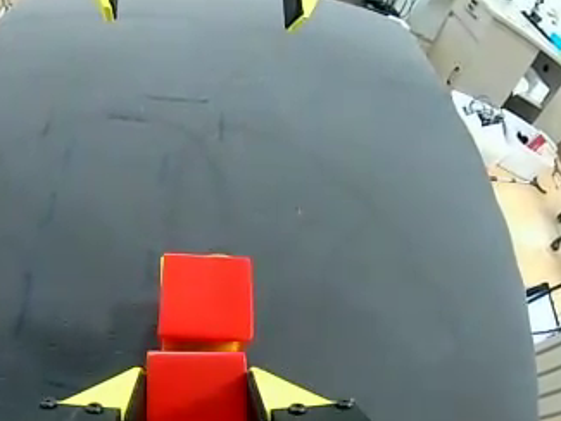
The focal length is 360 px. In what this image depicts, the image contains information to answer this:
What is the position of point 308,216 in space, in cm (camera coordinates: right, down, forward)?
(2.3, 0.5, 29.7)

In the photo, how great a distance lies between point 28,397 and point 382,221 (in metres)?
0.307

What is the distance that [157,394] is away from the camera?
0.091 m

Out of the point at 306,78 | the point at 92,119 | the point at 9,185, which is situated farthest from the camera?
the point at 306,78

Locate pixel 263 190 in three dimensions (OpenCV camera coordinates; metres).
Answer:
(-0.014, -0.016, 0.299)

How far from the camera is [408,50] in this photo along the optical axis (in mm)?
552

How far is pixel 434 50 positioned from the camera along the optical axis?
75.08 inches

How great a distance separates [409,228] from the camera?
32.5 cm

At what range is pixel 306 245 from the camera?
28.1 cm

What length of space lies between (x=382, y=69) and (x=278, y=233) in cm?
33.2

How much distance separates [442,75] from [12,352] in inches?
86.15

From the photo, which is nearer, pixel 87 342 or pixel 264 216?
pixel 87 342

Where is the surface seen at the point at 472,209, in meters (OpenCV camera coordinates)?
(0.219, -0.005, 0.371)

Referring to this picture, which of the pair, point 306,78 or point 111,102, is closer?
point 111,102

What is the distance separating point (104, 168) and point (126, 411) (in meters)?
0.238

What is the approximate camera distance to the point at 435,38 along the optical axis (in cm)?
188.0

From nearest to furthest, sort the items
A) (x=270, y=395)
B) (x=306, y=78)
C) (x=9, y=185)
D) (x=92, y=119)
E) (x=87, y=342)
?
(x=270, y=395) < (x=87, y=342) < (x=9, y=185) < (x=92, y=119) < (x=306, y=78)

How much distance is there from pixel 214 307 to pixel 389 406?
0.188 metres

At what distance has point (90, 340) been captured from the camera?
0.195m

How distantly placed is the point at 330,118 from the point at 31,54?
354mm

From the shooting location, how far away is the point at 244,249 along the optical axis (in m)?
0.264

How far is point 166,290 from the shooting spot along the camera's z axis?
0.369ft

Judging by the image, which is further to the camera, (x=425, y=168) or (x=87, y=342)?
(x=425, y=168)
